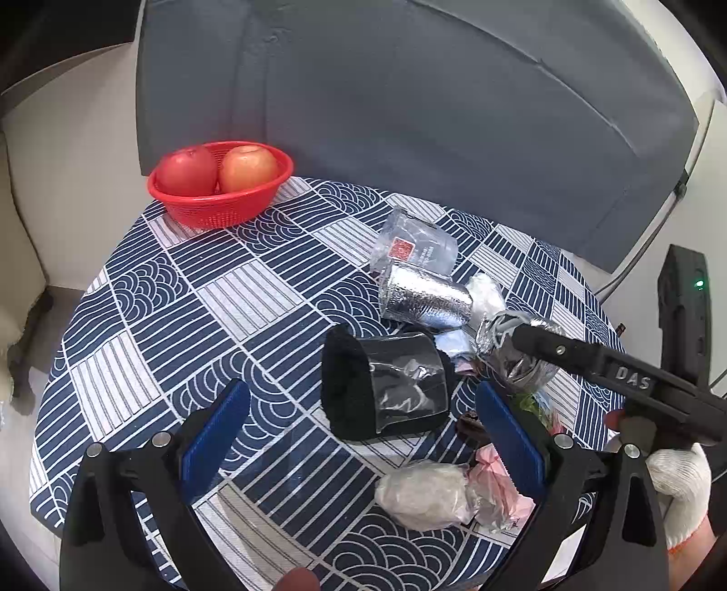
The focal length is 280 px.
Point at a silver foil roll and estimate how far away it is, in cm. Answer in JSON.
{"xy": [412, 294], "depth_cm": 22.7}
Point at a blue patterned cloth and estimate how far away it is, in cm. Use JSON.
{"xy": [185, 310], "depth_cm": 20.7}
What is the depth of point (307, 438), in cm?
17.1
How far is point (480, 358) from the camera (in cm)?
20.3
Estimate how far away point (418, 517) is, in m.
0.121
